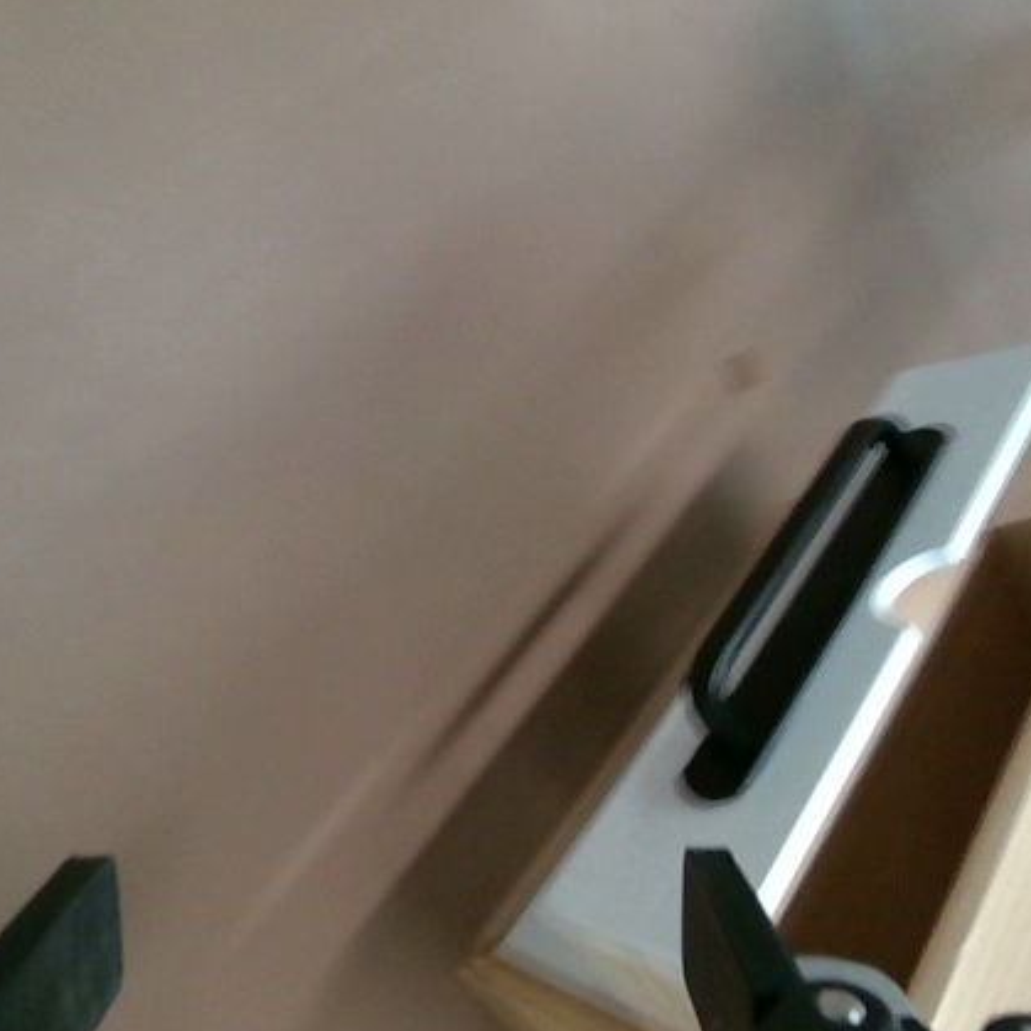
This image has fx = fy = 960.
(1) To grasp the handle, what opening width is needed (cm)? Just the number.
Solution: 3.7
